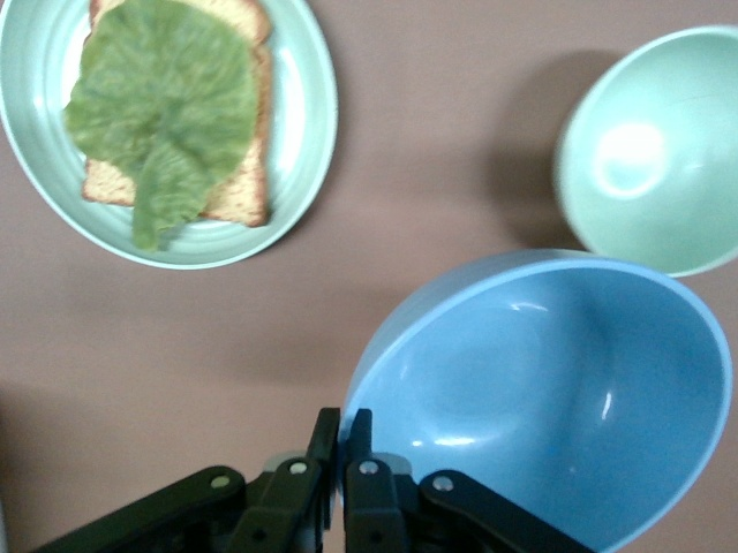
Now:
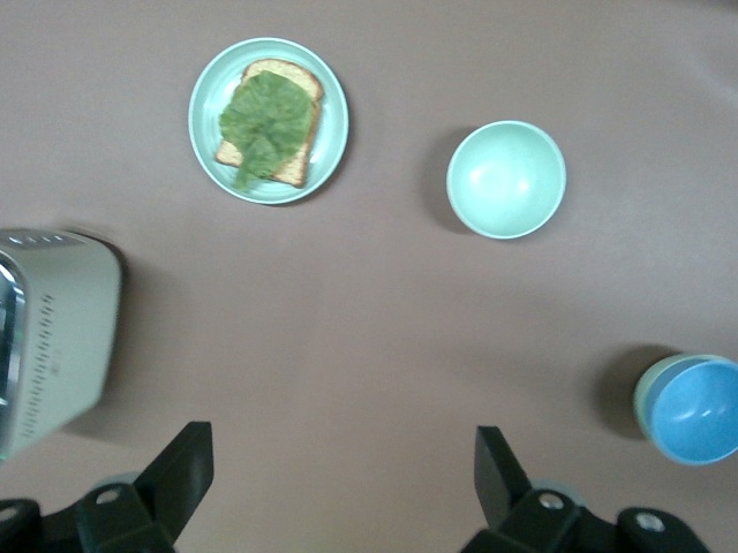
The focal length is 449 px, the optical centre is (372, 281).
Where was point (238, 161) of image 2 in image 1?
[129, 196]
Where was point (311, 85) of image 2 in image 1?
[243, 12]
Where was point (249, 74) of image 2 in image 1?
[103, 6]
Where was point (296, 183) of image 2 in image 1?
[254, 221]
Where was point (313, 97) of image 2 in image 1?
[251, 38]
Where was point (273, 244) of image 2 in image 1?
[235, 326]
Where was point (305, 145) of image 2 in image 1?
[255, 144]
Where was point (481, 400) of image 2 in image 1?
hidden
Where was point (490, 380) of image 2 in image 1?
hidden
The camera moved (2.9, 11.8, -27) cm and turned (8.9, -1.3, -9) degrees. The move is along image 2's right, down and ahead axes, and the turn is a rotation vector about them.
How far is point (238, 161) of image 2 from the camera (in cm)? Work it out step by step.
Same point in image 1: (129, 196)
Lens distortion: small
Corrected for the turn = (129, 196) rotated by (-8.9, 1.3, 9) degrees = (158, 232)
Parallax in x = 158 - 238 = -80 px
Pixels from centre = 158 - 372 = -214 px
Depth = (focal length * move right - pixels from centre * move ahead) / parallax = (449 * 2.9 - (-214) * (-27)) / (-80) = (1302.1 - 5778) / (-80) = -4475.9 / (-80) = 55.9 cm
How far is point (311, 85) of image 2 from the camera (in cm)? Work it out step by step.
Same point in image 1: (243, 12)
Lens distortion: small
Corrected for the turn = (243, 12) rotated by (-8.9, 1.3, 9) degrees = (298, 86)
Parallax in x = 298 - 311 = -13 px
Pixels from centre = 298 - 372 = -74 px
Depth = (focal length * move right - pixels from centre * move ahead) / parallax = (449 * 2.9 - (-74) * (-27)) / (-13) = (1302.1 - 1998) / (-13) = -695.9 / (-13) = 53.5 cm
